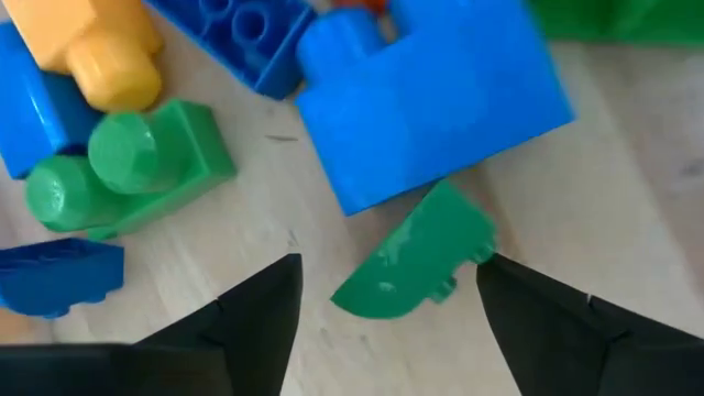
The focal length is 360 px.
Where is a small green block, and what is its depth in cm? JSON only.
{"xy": [413, 255], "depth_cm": 10.6}
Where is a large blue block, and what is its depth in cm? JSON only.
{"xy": [433, 105], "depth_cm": 9.9}
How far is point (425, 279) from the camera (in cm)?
10.6
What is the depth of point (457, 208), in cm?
10.2
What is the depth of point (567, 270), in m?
0.121
